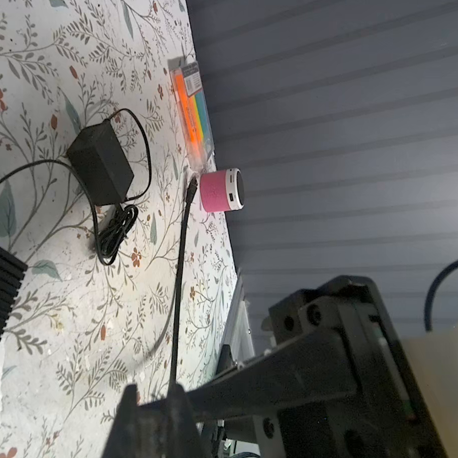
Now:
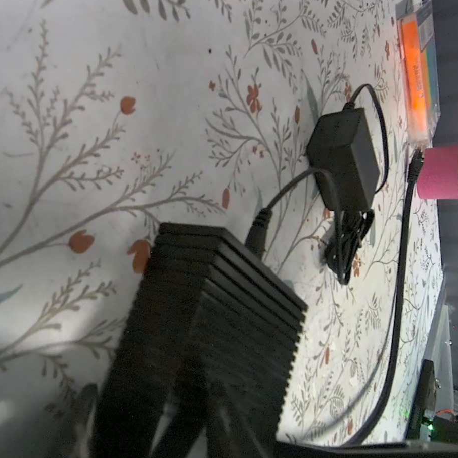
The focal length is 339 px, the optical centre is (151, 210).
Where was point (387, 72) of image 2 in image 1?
[161, 108]
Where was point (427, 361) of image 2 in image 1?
[225, 345]
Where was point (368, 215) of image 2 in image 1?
[130, 211]
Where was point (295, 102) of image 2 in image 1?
[52, 112]
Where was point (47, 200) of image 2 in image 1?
out of view
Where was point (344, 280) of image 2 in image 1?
[105, 260]
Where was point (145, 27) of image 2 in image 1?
out of view
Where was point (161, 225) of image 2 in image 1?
out of view
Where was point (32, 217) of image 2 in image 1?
out of view
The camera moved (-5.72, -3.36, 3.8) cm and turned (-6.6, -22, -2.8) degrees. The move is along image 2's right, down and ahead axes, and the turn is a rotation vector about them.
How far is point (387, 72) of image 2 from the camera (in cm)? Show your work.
In image 1: (161, 108)
Lens distortion: small, but non-square pixels can throw off triangulation
Depth by eye ≈ 33.1 cm
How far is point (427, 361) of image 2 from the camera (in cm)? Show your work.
In image 1: (225, 345)
Lens distortion: small, but non-square pixels can throw off triangulation
Depth by eye ≈ 46.8 cm
